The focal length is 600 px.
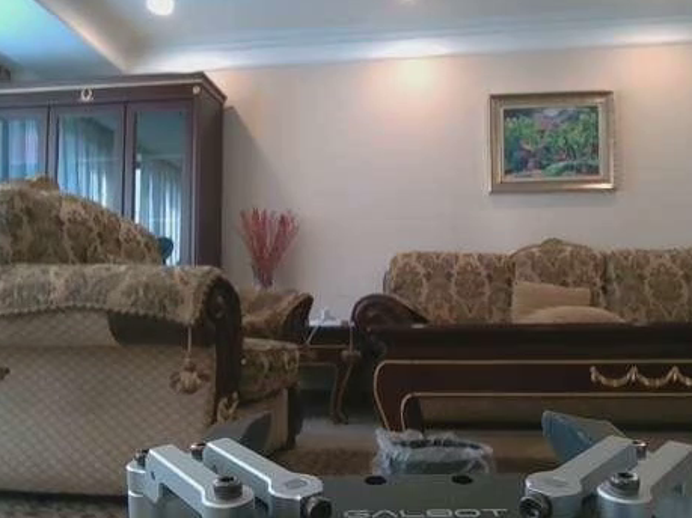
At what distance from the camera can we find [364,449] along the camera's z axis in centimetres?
242.5

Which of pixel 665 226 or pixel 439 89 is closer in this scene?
pixel 665 226

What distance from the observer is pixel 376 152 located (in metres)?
4.039

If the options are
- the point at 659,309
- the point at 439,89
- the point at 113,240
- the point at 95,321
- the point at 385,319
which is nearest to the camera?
the point at 95,321

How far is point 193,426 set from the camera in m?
1.614

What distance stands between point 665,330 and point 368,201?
8.560 ft

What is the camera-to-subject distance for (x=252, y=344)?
1943 mm

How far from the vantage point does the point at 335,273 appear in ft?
13.031

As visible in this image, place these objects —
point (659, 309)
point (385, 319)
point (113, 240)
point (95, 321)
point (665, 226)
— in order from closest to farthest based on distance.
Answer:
1. point (95, 321)
2. point (113, 240)
3. point (385, 319)
4. point (659, 309)
5. point (665, 226)

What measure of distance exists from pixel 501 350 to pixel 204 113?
2860mm

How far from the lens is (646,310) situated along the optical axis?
3.203 m

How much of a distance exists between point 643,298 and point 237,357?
2.556 meters

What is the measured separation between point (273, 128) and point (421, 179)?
1.084 meters

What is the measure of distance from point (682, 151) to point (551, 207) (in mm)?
898

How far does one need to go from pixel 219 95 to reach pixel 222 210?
2.517 feet

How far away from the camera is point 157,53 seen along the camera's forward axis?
438.5cm

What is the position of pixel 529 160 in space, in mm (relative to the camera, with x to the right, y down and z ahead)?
(1203, -644, 3865)

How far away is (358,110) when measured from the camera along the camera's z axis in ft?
13.435

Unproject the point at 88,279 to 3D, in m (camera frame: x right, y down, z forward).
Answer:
(-0.671, 0.054, 1.578)

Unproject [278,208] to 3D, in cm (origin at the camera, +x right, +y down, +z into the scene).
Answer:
(-45.7, -33.9, 409.1)

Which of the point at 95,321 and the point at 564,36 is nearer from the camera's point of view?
the point at 95,321

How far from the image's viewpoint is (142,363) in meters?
1.646
